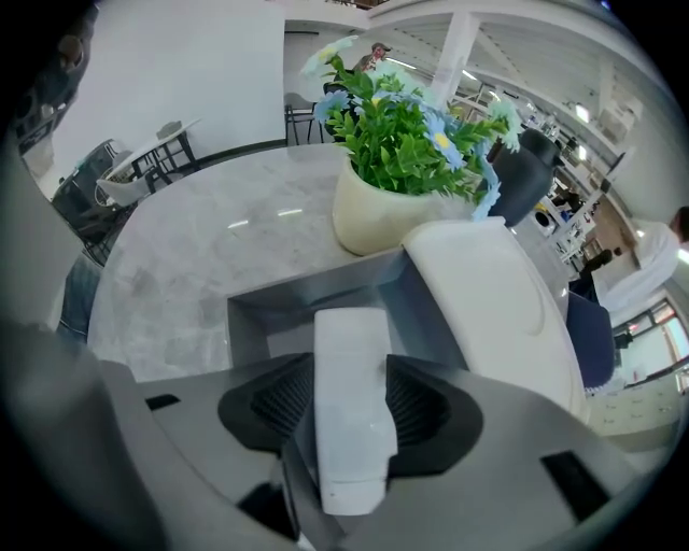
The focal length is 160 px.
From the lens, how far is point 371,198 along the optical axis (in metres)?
0.14

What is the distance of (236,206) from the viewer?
0.22 meters

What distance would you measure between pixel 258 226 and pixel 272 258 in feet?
0.21

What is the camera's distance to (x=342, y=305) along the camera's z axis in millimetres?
161

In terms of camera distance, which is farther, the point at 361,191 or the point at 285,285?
the point at 361,191

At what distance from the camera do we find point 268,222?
21.3 cm

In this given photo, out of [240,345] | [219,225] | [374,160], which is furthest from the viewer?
[219,225]

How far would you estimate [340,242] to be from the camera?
208mm

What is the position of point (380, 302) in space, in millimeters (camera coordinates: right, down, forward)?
(33, 28, 166)

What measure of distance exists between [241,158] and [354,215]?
1.244ft

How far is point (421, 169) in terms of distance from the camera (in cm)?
10.9

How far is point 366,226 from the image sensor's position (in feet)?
0.54

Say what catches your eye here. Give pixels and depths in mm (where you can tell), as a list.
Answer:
- white remote control [350, 414]
- white lid [486, 285]
- open grey container [249, 315]: 118 mm

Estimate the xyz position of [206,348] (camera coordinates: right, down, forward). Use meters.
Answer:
(-0.147, 0.074, 0.127)

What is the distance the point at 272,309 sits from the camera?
0.431 ft

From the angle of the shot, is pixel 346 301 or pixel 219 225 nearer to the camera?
pixel 346 301

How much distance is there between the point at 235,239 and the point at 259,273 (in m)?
0.07

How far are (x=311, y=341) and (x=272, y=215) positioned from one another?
0.19 m
